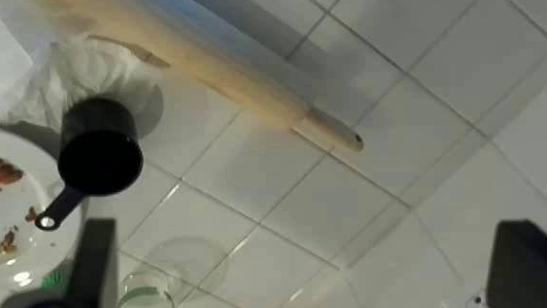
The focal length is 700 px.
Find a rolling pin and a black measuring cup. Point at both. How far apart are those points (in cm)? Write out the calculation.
Rolling pin: at (146, 13), depth ~ 57.0 cm
Black measuring cup: at (99, 150), depth ~ 63.0 cm
Difference in the image plane ~ 11.9 cm
Depth difference = 63.0 - 57.0 = 6.0 cm
Total distance = sqrt(difference in the image plane**2 + depth difference**2) = sqrt(11.9**2 + 6.0**2) = 13.3 cm
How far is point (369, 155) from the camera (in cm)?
75.6
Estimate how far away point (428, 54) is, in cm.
69.7
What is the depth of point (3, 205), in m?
0.711
